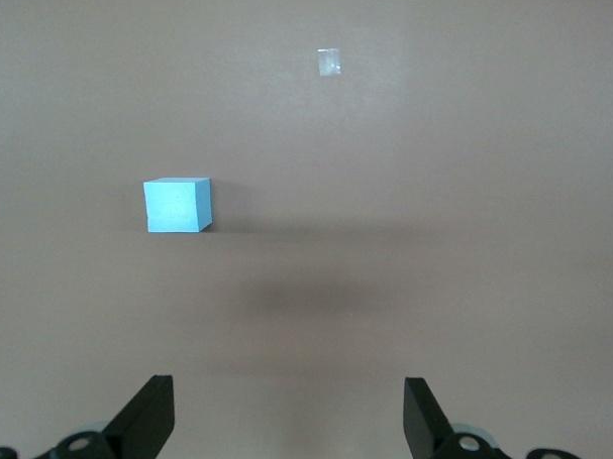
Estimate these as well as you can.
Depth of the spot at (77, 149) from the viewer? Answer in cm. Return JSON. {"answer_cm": 50.2}
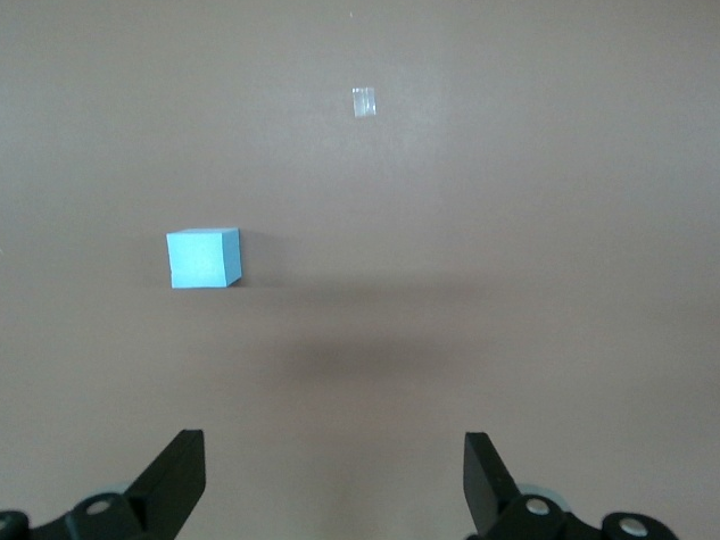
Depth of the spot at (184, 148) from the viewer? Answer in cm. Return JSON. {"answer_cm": 50.6}
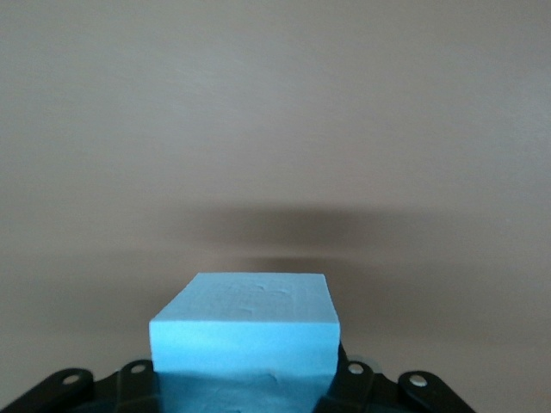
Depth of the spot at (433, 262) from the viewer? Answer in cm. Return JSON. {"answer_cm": 25.7}
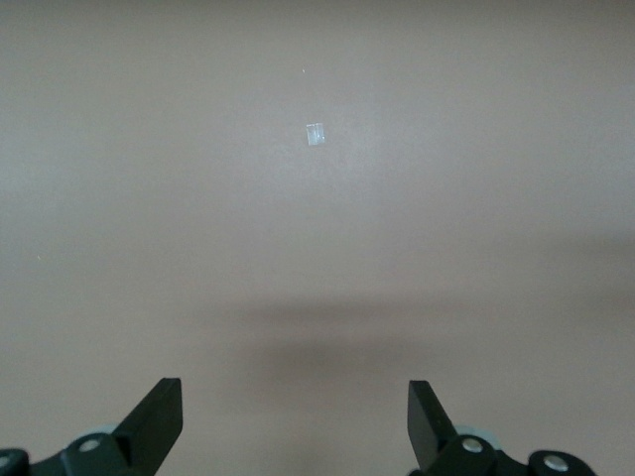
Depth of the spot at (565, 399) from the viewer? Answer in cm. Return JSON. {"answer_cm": 58.8}
